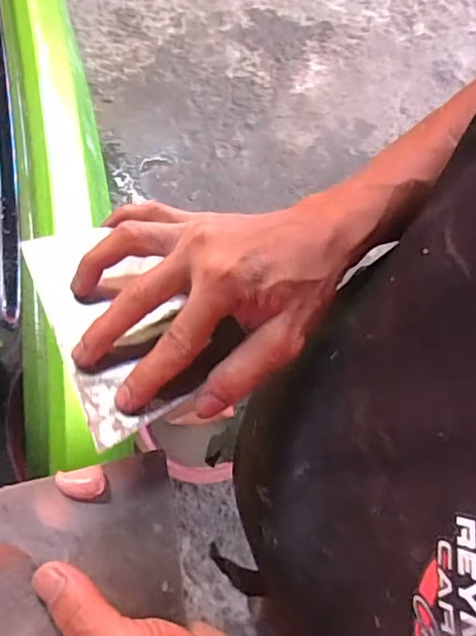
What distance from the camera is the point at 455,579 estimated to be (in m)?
0.216

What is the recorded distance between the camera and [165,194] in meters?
1.487

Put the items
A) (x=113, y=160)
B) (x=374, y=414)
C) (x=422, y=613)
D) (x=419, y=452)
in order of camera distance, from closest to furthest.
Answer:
1. (x=422, y=613)
2. (x=419, y=452)
3. (x=374, y=414)
4. (x=113, y=160)

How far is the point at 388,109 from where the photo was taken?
5.269ft

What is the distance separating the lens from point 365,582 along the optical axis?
0.891 ft

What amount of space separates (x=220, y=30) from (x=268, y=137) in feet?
1.284

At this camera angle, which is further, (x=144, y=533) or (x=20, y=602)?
(x=144, y=533)

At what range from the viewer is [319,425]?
0.330 meters

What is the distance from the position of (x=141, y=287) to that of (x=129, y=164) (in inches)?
50.17

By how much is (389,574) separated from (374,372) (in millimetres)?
92

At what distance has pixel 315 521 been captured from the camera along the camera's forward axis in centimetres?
31.9

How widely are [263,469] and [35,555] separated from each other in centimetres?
14.8

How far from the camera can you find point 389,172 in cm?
36.6

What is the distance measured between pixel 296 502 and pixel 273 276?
0.432 ft

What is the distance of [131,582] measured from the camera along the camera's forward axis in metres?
0.295

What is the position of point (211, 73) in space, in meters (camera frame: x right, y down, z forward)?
(-0.077, -0.692, 1.609)

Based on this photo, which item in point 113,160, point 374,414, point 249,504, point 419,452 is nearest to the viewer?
point 419,452

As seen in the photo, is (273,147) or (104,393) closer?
(104,393)

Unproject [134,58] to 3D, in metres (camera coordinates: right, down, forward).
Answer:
(-0.297, -0.745, 1.613)

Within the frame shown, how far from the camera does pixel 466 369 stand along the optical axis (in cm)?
24.6

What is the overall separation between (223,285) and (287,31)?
1627 mm

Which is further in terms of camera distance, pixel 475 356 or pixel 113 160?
pixel 113 160

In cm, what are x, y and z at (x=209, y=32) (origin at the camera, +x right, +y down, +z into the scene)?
(-8.3, -83.2, 164.9)
